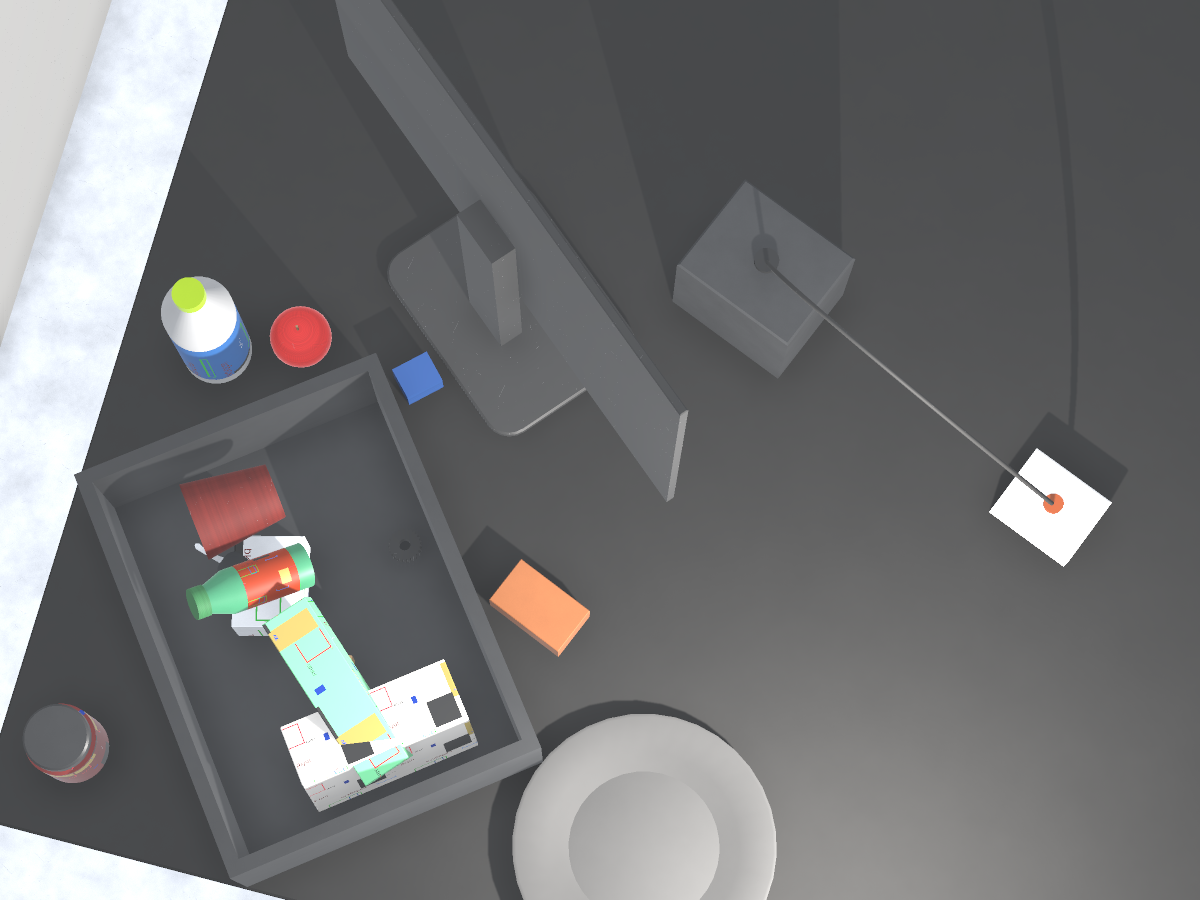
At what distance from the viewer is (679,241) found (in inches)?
100.17

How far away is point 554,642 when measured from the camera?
95.20 inches

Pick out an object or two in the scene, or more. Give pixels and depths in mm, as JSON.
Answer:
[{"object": "block", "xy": [418, 378], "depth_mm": 2480}, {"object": "monitor", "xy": [505, 269], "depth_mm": 2287}]

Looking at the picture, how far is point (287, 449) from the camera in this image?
2490mm

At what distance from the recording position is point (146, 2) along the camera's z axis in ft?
10.634

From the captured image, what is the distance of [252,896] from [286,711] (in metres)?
0.628

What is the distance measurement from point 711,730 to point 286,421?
1.638 ft

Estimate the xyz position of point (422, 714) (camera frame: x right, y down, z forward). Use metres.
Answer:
(-0.162, 0.241, 2.335)

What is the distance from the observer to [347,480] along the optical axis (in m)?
2.483

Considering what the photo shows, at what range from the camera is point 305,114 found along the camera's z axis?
2.572 meters

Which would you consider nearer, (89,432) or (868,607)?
(868,607)

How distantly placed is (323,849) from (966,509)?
69.6cm

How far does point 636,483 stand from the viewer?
2488 millimetres

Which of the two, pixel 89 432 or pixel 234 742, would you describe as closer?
pixel 234 742

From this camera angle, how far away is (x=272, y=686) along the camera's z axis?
2.437 m

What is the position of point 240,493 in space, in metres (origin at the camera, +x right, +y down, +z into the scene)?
(-0.332, 0.040, 2.366)

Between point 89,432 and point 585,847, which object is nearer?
point 585,847

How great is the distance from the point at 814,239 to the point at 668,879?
0.616m
